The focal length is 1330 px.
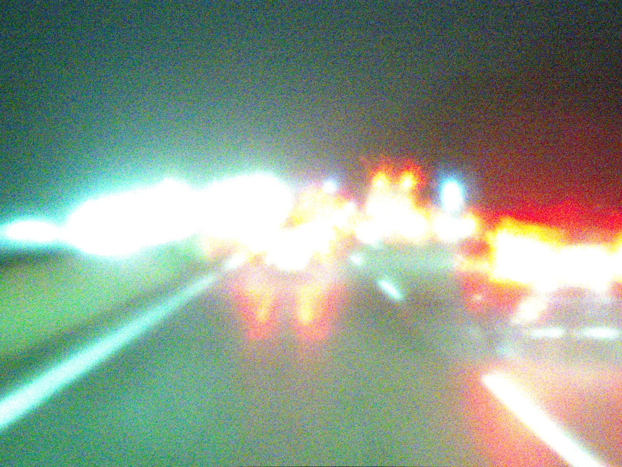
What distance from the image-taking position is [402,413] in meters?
10.3

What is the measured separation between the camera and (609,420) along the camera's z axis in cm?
993

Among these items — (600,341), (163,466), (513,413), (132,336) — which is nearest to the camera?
(163,466)

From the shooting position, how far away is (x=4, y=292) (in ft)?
47.3

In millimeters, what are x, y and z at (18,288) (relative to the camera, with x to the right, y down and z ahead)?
(-3335, 628, 15222)

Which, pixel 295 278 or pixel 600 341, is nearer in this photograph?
pixel 600 341

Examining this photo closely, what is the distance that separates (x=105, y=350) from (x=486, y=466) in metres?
7.49

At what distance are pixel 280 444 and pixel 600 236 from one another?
202 inches

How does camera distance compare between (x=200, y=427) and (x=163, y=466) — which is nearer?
(x=163, y=466)

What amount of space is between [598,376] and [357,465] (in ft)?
16.4

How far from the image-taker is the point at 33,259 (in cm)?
1807

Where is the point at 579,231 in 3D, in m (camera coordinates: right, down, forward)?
(2.64, -0.02, 13.09)

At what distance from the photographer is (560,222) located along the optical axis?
13.2 meters

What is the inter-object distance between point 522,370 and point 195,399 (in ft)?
11.3

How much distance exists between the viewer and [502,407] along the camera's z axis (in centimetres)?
1060

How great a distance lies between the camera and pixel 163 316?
65.4 ft

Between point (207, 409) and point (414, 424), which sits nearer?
point (414, 424)

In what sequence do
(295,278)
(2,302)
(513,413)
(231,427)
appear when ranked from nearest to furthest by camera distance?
(231,427)
(513,413)
(2,302)
(295,278)

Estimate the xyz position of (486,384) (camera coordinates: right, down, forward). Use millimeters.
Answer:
(1595, 1367, 12128)

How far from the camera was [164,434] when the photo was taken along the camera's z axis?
928 cm

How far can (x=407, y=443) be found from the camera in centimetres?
893

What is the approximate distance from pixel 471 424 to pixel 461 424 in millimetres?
106

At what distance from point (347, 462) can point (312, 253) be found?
20.2m
